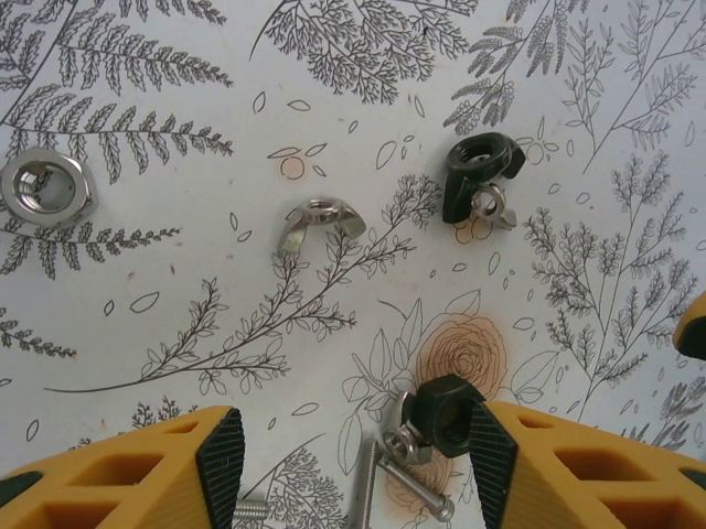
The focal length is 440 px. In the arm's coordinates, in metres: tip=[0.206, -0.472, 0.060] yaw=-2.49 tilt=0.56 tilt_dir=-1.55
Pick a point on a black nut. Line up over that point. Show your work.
Black nut: at (441, 416)
Going straight down, the gripper lands at: (305, 374)
Error right in the image ≈ 0.042 m
Error up in the image ≈ -0.016 m
Image right, in the arm's axes = (cos(yaw), sin(yaw)) = (cos(-2.49), sin(-2.49)) = (-0.795, -0.606)
Image up, in the arm's axes = (-sin(yaw), cos(yaw)) = (0.606, -0.795)
Move = error right * image right + error up * image up = 0.042 * (-0.795, -0.606) + (-0.016) * (0.606, -0.795) = (-0.043, -0.013) m
New position = tip + move = (0.206, -0.472) + (-0.043, -0.013) = (0.163, -0.485) m
Length of the move = sqrt((-0.043)^2 + (-0.013)^2) = 0.045 m
Lined up before the move (within 0.02 m)? 0.045 >= 0.02, so no
